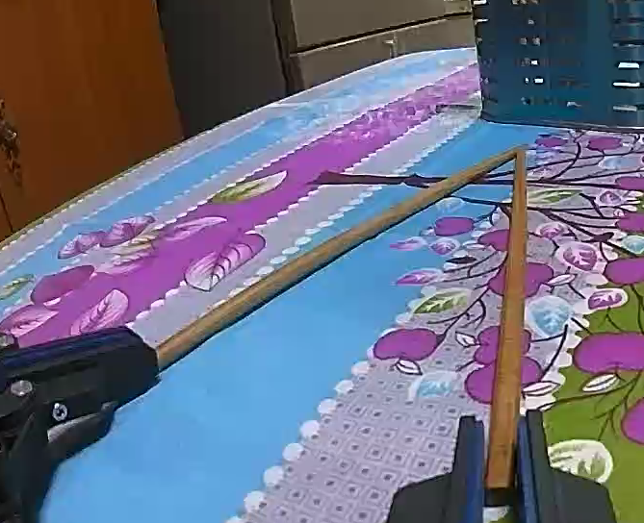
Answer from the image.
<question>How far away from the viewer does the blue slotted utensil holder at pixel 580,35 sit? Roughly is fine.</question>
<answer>315 mm</answer>
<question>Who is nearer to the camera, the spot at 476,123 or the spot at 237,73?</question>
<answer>The spot at 476,123</answer>
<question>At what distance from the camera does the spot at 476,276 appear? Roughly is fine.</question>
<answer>203 mm</answer>
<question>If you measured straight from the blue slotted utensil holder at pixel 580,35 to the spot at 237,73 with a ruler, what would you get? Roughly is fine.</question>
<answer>887 mm</answer>
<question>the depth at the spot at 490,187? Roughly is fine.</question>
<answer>275 mm</answer>
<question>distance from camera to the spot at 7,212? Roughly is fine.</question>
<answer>846 mm</answer>
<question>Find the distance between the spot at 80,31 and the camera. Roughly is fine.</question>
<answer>918 mm</answer>
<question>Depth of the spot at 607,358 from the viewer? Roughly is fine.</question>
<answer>144 mm</answer>
